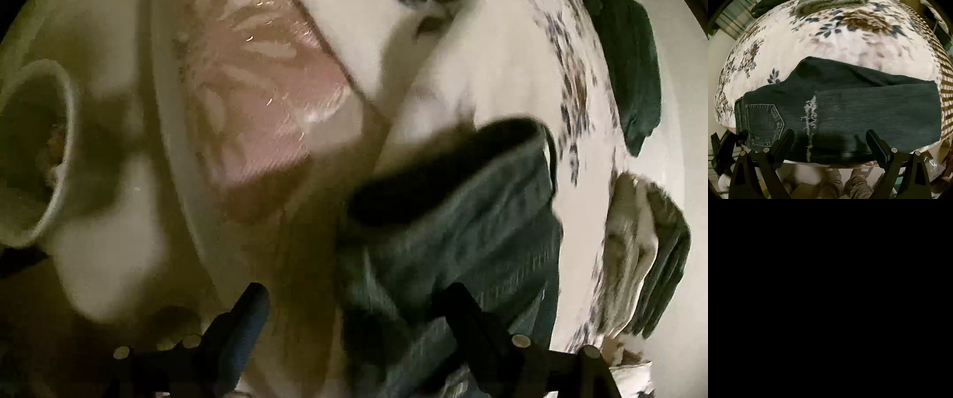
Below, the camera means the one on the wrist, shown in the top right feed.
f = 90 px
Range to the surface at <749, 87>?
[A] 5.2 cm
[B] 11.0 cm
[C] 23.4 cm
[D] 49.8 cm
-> C
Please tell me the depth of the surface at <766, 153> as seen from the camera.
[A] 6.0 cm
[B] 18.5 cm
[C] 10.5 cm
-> A
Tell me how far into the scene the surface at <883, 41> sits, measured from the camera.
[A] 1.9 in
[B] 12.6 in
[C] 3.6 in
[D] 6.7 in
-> D
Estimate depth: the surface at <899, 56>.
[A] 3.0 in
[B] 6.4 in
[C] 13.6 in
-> B
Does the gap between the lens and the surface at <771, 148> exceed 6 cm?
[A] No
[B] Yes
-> B
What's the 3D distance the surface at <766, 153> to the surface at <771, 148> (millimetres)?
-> 11 mm
